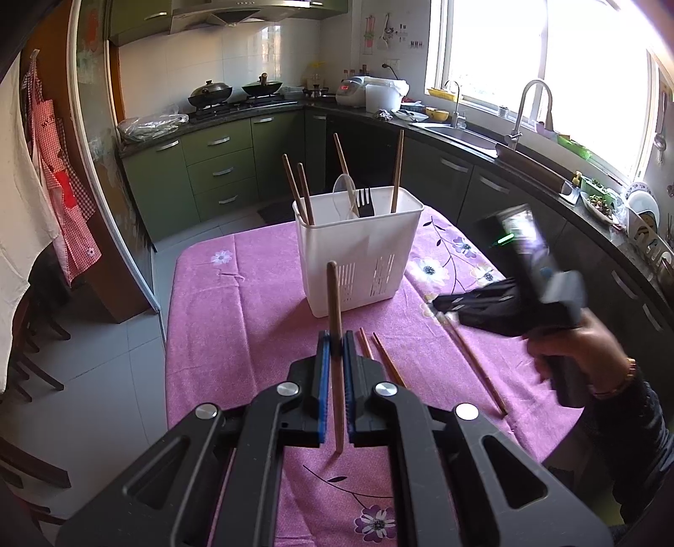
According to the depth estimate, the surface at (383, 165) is 122 cm from the camera.
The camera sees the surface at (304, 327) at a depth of 35 cm.
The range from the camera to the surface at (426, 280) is 42 cm.
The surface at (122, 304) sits 107 cm from the camera.
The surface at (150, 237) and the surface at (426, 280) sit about 183 cm from each other.
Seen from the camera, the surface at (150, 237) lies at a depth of 148 cm.
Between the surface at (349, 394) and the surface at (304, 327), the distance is 27 cm.
